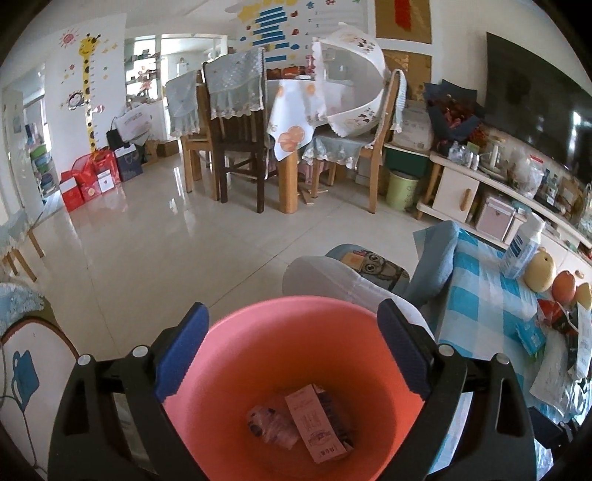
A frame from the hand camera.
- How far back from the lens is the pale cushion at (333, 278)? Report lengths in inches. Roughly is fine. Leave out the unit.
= 12
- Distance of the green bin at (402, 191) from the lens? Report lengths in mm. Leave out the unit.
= 1337
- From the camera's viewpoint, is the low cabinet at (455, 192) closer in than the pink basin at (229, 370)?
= No.
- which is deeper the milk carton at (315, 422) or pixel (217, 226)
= pixel (217, 226)
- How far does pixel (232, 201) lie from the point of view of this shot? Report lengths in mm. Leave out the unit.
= 1502
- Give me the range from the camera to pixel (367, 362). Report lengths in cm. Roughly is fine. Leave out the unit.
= 20
